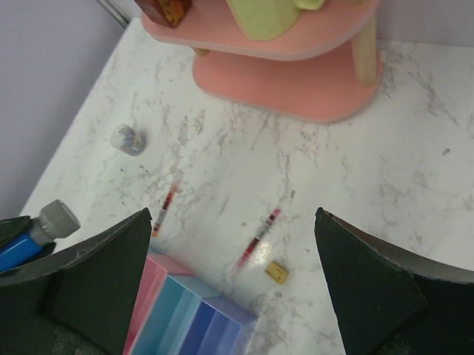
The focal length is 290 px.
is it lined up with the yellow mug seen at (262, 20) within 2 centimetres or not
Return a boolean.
false
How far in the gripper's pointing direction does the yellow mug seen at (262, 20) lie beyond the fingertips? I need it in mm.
About 280 millimetres.
